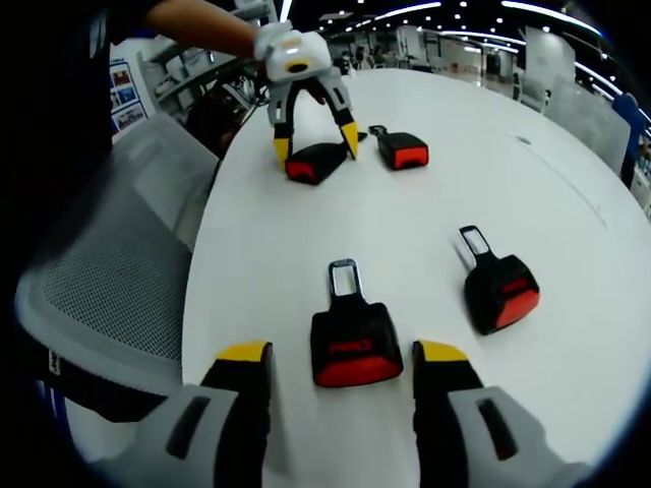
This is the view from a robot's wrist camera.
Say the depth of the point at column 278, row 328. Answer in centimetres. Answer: Maybe 14.5 cm.
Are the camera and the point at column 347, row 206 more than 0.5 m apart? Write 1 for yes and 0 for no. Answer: 0
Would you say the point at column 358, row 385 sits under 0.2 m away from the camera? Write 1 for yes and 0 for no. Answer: 1
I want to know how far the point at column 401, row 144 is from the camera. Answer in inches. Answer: The point at column 401, row 144 sits about 8.8 in away.
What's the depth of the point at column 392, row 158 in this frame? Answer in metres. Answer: I'd estimate 0.228 m.
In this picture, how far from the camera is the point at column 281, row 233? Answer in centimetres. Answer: Approximately 20.7 cm.
